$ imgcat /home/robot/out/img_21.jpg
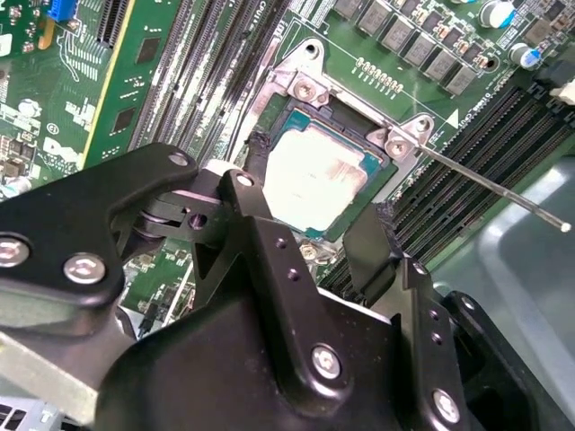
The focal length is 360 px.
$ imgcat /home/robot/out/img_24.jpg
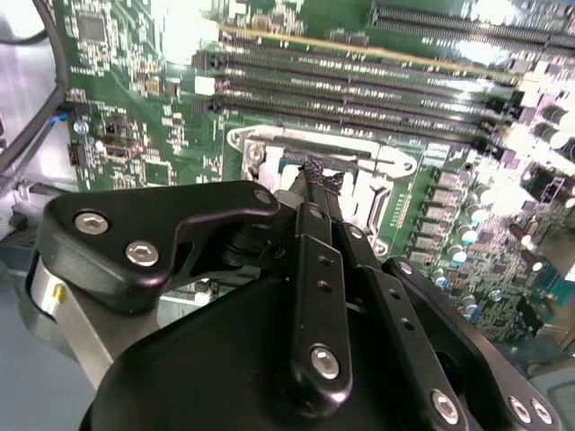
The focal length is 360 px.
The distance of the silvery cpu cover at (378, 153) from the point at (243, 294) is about 133 mm.
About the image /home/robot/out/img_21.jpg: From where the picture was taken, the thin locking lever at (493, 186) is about 111 mm away.
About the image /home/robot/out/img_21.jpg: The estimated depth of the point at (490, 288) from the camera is 162 mm.
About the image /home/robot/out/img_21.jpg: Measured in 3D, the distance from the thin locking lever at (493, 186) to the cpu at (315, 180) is 71 mm.
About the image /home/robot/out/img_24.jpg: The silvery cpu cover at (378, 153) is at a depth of 189 mm.
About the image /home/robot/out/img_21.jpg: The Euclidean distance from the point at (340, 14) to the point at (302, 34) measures 15 mm.
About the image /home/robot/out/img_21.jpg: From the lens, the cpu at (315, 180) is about 159 mm away.
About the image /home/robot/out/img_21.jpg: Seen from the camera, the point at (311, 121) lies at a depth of 146 mm.
